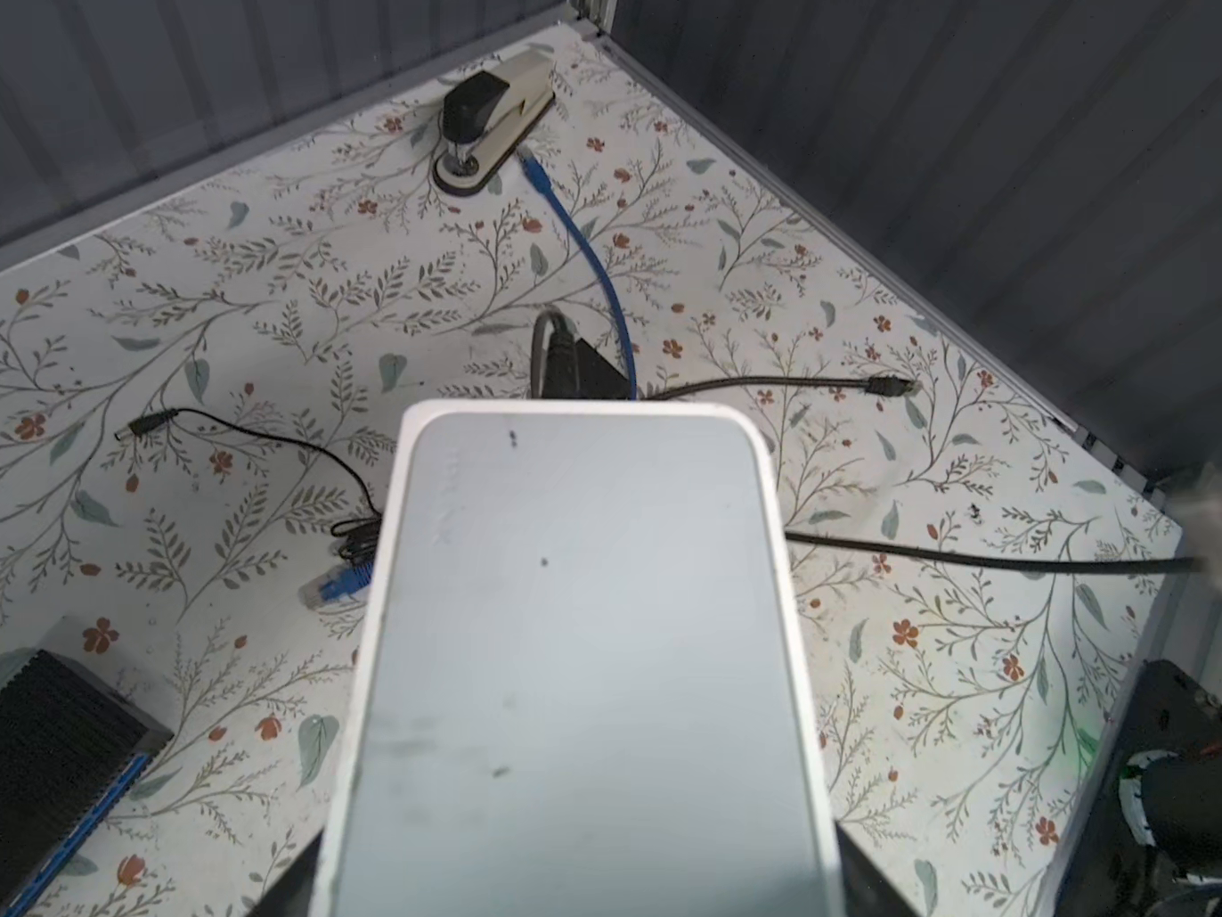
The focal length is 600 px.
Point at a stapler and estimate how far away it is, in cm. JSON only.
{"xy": [493, 108], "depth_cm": 46.3}
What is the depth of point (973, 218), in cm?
52.9
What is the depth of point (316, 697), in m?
0.323
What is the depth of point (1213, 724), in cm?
40.7
